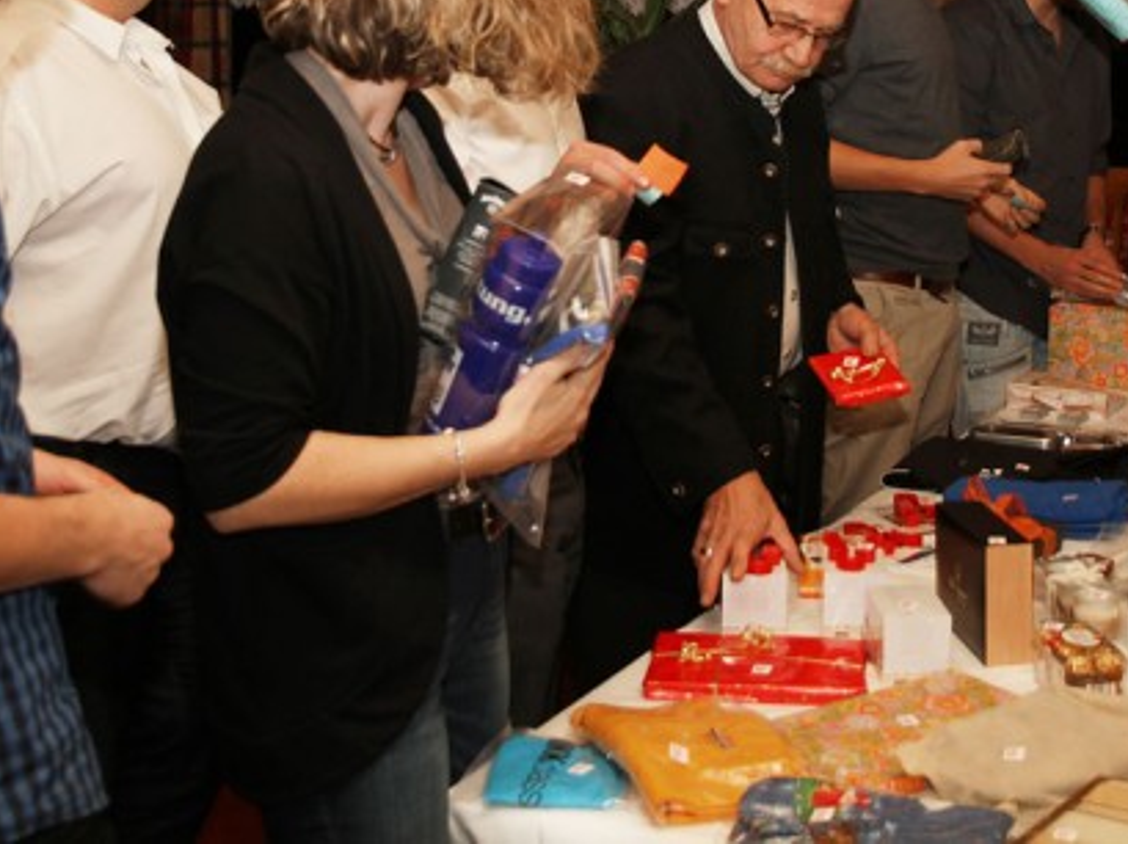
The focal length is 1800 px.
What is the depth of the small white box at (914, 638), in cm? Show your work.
Edges: (908, 584), (908, 678)
Real size ≈ 11.0 cm
Size in the image = 678 − 584 = 94 px
Depth = focal length × real size ÷ size in the image = 1800 × 11.0 ÷ 94 = 210.6 cm
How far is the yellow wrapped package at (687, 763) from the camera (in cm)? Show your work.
Edges: (580, 736), (785, 733)
Real size ≈ 20.6 cm
Size in the image = √((785 − 580)² + (736 − 733)²) = 205 px
Depth = focal length × real size ÷ size in the image = 1800 × 20.6 ÷ 205 = 180.9 cm
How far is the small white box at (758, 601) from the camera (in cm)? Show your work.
Edges: (721, 594), (795, 594)
Real size ≈ 9.3 cm
Size in the image = 795 − 721 = 74 px
Depth = focal length × real size ÷ size in the image = 1800 × 9.3 ÷ 74 = 226.2 cm
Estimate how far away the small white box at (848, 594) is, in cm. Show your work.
Edges: (848, 568), (848, 635)
Real size ≈ 8.4 cm
Size in the image = 635 − 568 = 67 px
Depth = focal length × real size ÷ size in the image = 1800 × 8.4 ÷ 67 = 225.7 cm
